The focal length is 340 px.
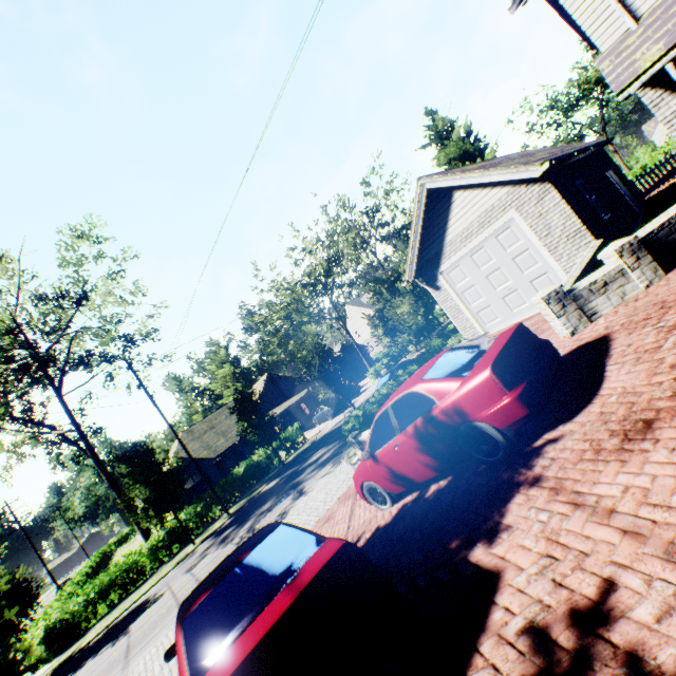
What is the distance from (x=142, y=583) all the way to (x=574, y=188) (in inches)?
1115

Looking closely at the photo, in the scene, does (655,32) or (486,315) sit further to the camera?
(486,315)

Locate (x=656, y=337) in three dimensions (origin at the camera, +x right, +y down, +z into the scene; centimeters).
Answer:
(403, -1, 427)

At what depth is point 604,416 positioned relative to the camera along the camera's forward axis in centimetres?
369

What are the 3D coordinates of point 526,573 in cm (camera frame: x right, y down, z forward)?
(159, 198, 284)

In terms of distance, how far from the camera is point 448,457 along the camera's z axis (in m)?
5.21

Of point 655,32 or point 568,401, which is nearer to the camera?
point 568,401

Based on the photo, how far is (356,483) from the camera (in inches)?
283

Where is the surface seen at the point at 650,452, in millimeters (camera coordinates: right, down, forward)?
(2648, 972, 2867)

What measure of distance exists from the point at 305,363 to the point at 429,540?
43.7 ft

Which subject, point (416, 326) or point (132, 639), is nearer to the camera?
point (132, 639)

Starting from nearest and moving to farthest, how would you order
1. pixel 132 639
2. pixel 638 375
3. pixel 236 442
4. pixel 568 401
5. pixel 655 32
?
pixel 638 375, pixel 568 401, pixel 655 32, pixel 132 639, pixel 236 442

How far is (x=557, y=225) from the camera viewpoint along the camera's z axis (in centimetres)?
984

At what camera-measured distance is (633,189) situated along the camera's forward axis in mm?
15391

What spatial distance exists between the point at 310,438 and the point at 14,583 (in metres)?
18.1

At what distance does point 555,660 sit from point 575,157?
14332mm

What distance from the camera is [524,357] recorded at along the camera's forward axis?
4648 mm

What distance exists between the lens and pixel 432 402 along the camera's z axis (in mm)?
5090

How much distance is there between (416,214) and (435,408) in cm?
892

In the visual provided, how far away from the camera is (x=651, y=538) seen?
91.0 inches

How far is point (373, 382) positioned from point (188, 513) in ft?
66.7

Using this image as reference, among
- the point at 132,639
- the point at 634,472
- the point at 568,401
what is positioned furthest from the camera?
the point at 132,639

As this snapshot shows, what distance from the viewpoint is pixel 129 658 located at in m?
10.9
